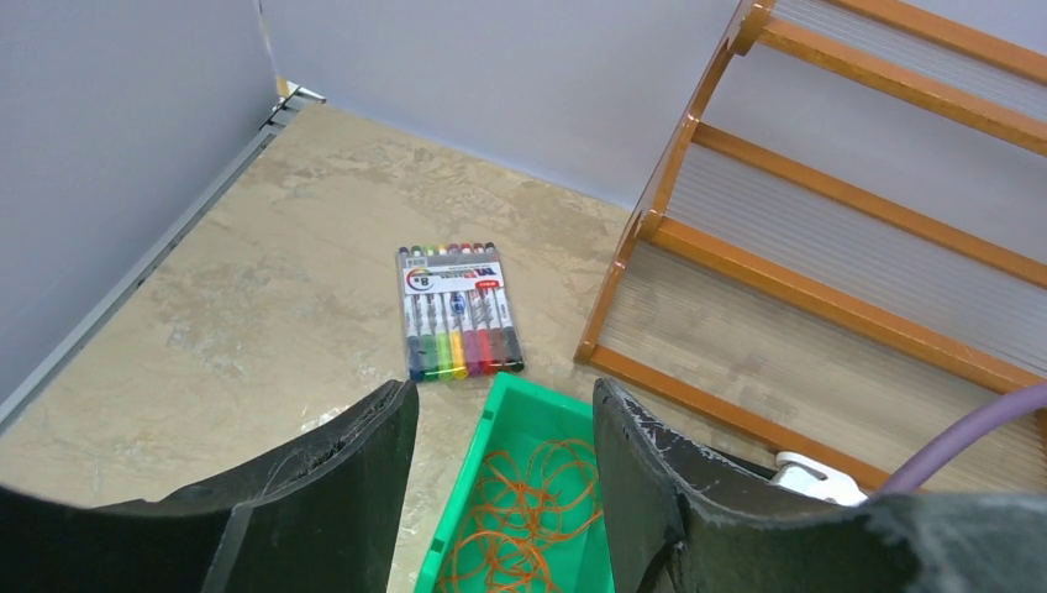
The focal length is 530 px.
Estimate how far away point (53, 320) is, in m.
0.430
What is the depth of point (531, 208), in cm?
58.8
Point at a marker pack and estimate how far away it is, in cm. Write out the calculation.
Location: (459, 326)
Endpoints: (403, 315), (510, 306)
Apparent size = sqrt((510 - 403)^2 + (315 - 306)^2) = 107 px
Actual size: about 9.8 cm
Distance = focal length * actual size / apparent size = 530 * 9.8 / 107 = 48.5 cm
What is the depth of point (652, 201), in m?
0.375
